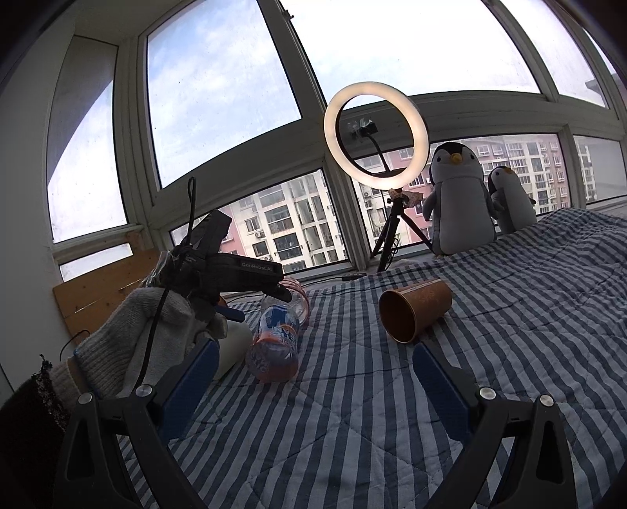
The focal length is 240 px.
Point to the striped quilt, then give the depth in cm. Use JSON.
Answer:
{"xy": [509, 313], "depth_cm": 25.0}

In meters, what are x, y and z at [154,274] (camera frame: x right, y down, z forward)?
(-0.177, 0.003, 0.225)

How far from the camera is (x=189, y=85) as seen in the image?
620 mm

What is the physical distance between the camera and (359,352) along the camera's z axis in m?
0.309

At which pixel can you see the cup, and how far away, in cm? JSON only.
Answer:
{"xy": [413, 311], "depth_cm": 26.4}

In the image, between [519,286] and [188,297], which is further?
[519,286]

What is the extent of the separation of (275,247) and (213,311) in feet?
1.873

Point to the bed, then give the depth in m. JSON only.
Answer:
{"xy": [509, 332], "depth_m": 0.220}

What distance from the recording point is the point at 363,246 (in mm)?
691

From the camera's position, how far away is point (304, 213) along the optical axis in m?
0.746

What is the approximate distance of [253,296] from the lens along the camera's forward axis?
0.741 m

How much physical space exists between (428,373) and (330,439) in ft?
0.499

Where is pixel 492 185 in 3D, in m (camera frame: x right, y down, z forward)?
(0.507, -0.246, 0.519)

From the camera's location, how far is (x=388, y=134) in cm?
53.7

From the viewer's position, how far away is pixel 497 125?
0.477 metres

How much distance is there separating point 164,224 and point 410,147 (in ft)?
2.885

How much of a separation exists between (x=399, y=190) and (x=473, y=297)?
309mm

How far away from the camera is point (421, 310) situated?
270mm

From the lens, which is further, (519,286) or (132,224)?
(132,224)

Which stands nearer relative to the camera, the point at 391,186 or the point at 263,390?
the point at 263,390
